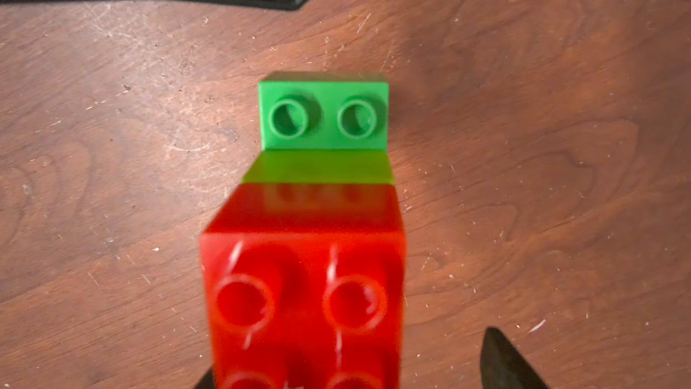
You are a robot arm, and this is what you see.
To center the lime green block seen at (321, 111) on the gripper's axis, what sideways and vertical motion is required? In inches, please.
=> 0.5 inches to the left and 2.2 inches up
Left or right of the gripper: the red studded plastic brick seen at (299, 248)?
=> left
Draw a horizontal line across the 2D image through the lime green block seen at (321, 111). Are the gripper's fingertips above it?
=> no
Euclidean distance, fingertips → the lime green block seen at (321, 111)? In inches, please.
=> 2.3 inches
